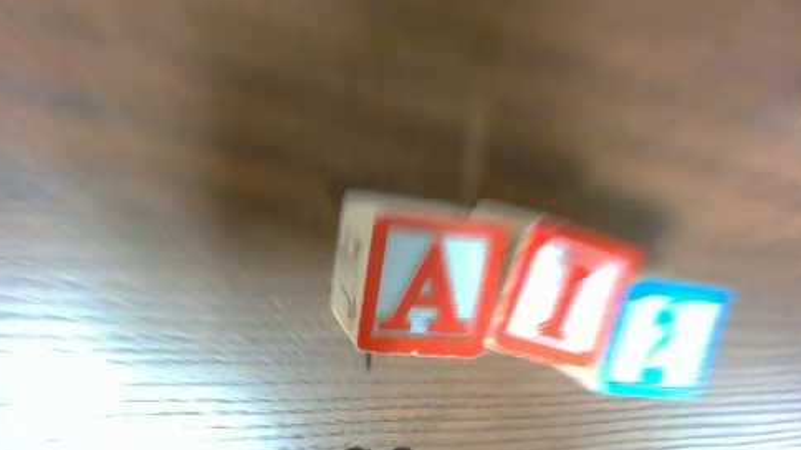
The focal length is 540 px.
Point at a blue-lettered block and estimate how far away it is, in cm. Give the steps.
Pixel: (674, 311)
Endpoints: (646, 396), (683, 283)
Size in the image = √((683 − 646)² + (396 − 283)²) = 119 px
Real size ≈ 3.1 cm
Depth = focal length × real size ÷ size in the image = 540 × 3.1 ÷ 119 = 14.1 cm
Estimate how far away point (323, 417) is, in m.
0.151
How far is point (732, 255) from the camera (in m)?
0.175
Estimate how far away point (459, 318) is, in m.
0.120
